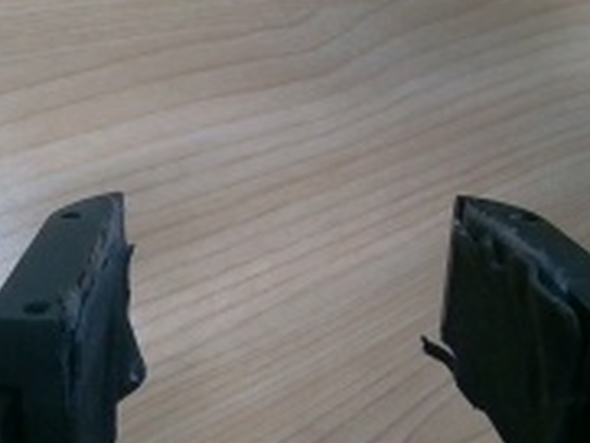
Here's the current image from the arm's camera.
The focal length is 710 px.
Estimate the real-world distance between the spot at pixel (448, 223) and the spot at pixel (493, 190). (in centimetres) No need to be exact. 3 cm.
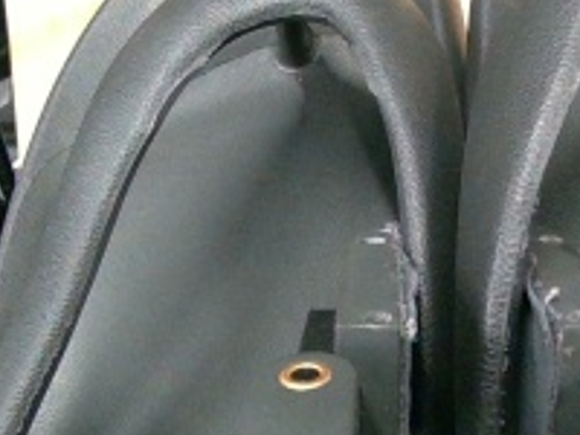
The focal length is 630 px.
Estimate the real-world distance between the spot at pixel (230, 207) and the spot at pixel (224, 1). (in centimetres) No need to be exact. 6 cm.
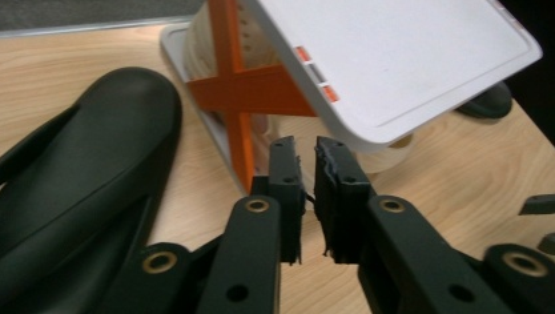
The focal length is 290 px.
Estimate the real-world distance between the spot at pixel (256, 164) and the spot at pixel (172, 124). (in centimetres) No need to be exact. 9 cm.
